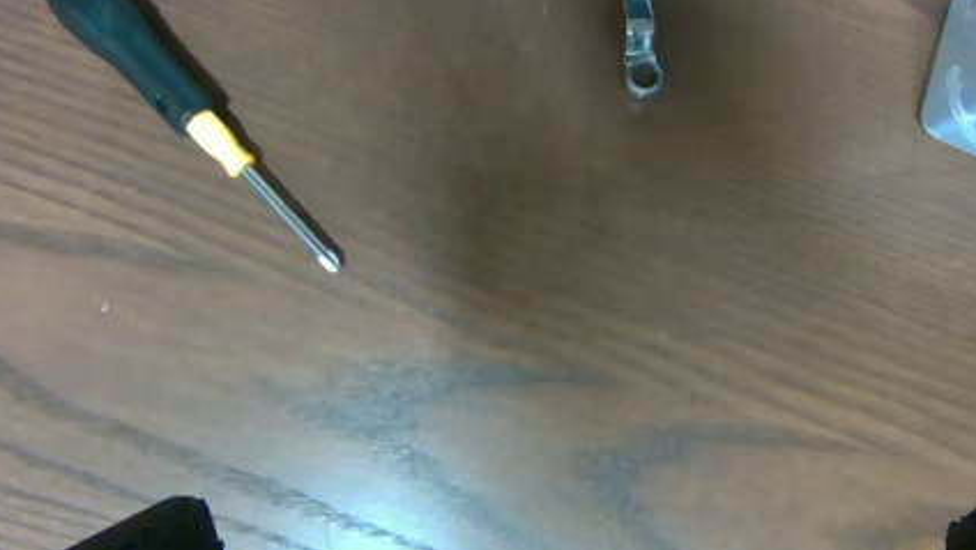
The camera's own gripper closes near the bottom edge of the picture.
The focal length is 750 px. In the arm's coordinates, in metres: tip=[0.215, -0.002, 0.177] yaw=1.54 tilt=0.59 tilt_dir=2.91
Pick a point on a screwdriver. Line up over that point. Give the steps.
Screwdriver: at (90, 1)
Going straight down, the gripper lands at: (513, 429)
Gap right in the picture ≈ -0.153 m
Gap up in the picture ≈ 0.149 m
Picture right, in the arm's axes = (cos(yaw), sin(yaw)) = (cos(1.54), sin(1.54)) = (0.031, 1.000)
Picture up, in the arm's axes = (-sin(yaw), cos(yaw)) = (-1.000, 0.031)
Move = gap right · picture right + gap up · picture up = -0.153 · (0.031, 1.000) + 0.149 · (-1.000, 0.031) = (-0.154, -0.148) m
New position = tip + move = (0.215, -0.002) + (-0.154, -0.148) = (0.061, -0.150) m
Length of the move = √((-0.154)² + (-0.148)²) = 0.214 m
Lined up before the move (within 0.02 m)? 0.214 ≥ 0.02, so no
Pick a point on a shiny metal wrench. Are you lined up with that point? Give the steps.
Shiny metal wrench: at (643, 70)
Going straight down, the gripper lands at: (513, 429)
Gap right in the picture ≈ 0.049 m
Gap up in the picture ≈ 0.142 m
Picture right, in the arm's axes = (cos(yaw), sin(yaw)) = (cos(1.54), sin(1.54)) = (0.031, 1.000)
Picture up, in the arm's axes = (-sin(yaw), cos(yaw)) = (-1.000, 0.031)
Move = gap right · picture right + gap up · picture up = 0.049 · (0.031, 1.000) + 0.142 · (-1.000, 0.031) = (-0.140, 0.053) m
New position = tip + move = (0.215, -0.002) + (-0.140, 0.053) = (0.075, 0.051) m
Length of the move = √((-0.140)² + 0.053²) = 0.150 m
Lined up (within 0.02 m)? 0.150 ≥ 0.02, so no
